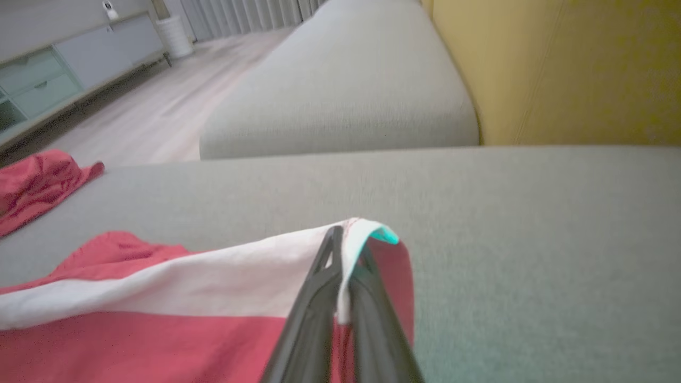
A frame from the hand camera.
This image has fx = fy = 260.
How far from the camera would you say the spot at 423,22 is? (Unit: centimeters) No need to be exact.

Around 84 cm.

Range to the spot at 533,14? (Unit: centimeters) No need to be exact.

Roughly 31 cm.

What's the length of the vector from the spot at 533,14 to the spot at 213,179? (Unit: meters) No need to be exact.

Approximately 0.44 m.

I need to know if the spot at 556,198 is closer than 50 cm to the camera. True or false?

True

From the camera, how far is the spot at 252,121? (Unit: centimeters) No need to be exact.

It's about 50 cm away.

